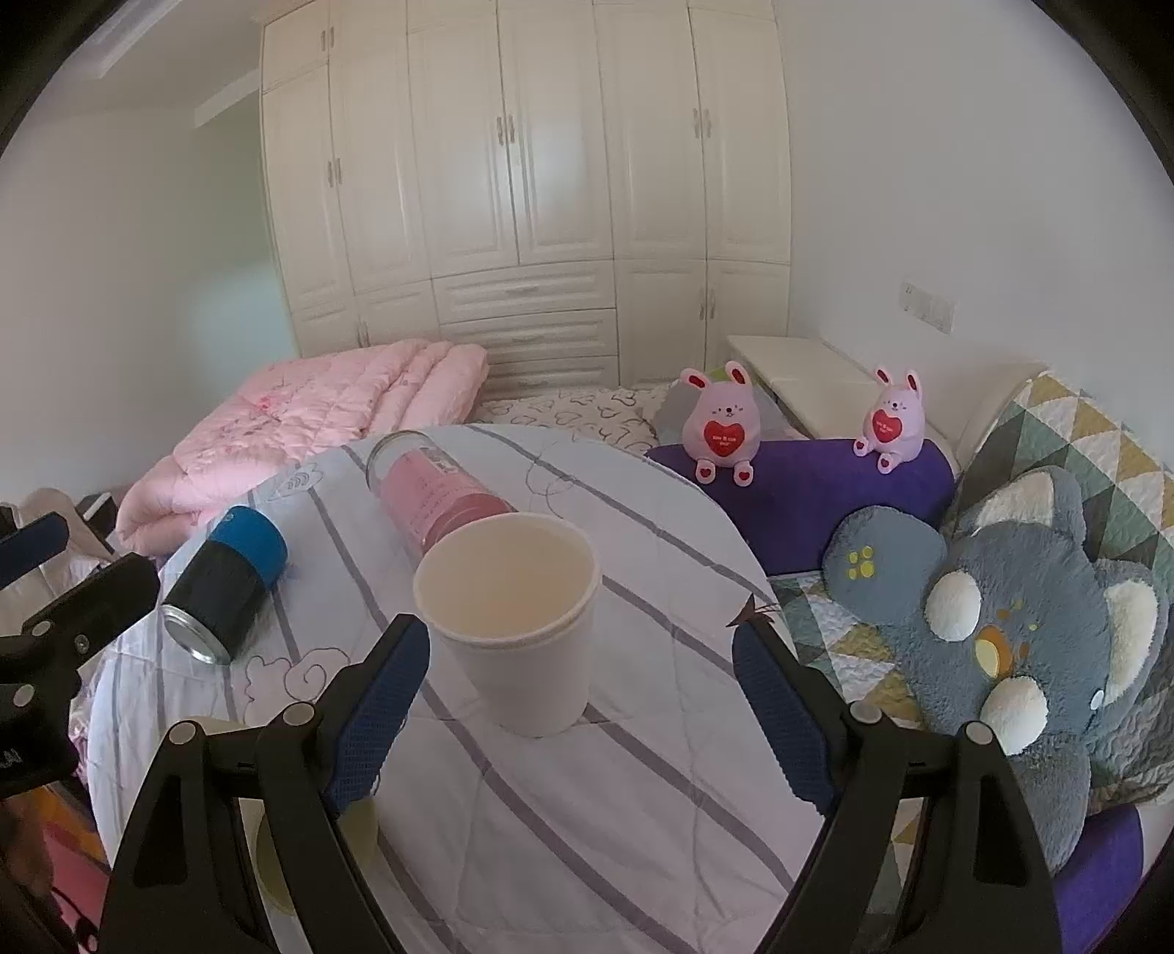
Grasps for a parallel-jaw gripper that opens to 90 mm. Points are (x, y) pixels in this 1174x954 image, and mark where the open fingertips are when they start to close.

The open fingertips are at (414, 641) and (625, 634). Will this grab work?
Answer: Yes

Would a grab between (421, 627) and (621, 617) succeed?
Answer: Yes

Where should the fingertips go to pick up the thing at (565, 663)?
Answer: [[417, 648], [617, 597]]

